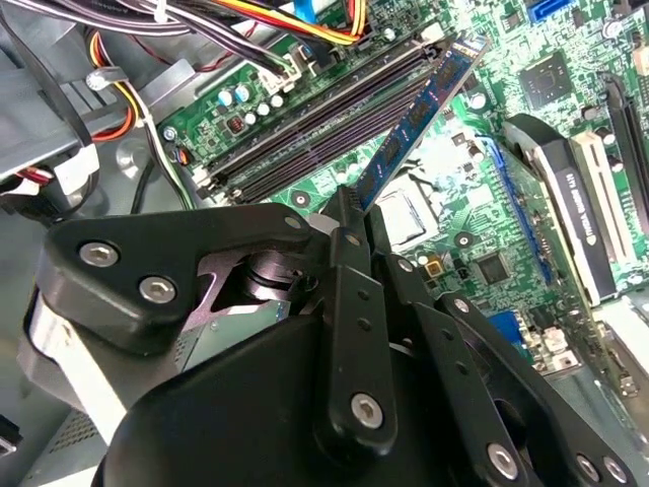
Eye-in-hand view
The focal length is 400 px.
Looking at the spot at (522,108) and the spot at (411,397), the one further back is the spot at (522,108).
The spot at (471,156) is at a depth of 0.22 m.
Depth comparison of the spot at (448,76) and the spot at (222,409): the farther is the spot at (448,76).
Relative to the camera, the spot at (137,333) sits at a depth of 0.07 m.
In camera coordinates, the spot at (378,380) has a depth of 0.07 m.
